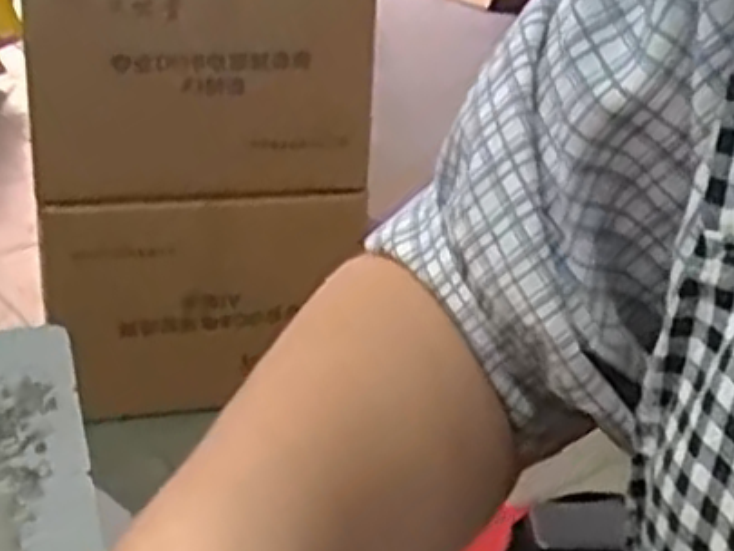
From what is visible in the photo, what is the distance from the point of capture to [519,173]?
312 millimetres

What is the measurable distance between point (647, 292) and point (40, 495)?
0.715ft

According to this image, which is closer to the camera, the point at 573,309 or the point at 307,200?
the point at 573,309

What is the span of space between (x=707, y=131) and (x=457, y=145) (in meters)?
0.098

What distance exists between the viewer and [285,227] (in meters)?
1.632

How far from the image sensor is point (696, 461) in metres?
0.250

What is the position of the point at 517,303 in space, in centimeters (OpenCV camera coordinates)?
(4.2, 0.8, 31.6)

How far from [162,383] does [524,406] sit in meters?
1.407

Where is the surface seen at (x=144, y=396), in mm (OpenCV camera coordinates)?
(-333, 180, 1709)

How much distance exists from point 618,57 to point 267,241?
1358 millimetres

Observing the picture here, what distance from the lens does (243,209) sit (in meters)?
1.592

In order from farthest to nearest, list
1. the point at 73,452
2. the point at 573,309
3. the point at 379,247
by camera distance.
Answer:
the point at 73,452
the point at 379,247
the point at 573,309

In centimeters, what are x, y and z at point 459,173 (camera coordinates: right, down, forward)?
(2.8, -3.1, 34.7)

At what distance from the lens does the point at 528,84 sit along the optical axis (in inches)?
12.56

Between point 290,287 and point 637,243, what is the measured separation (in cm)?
139.0

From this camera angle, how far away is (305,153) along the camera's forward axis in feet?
5.185

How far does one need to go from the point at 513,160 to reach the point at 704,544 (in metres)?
0.116

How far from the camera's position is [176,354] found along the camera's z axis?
1697 millimetres

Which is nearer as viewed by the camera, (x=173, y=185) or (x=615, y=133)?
(x=615, y=133)

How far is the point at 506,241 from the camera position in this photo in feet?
1.036

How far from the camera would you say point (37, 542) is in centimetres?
37.3

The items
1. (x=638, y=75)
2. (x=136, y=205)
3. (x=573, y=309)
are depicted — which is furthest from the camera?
(x=136, y=205)

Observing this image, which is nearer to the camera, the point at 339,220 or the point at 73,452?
the point at 73,452
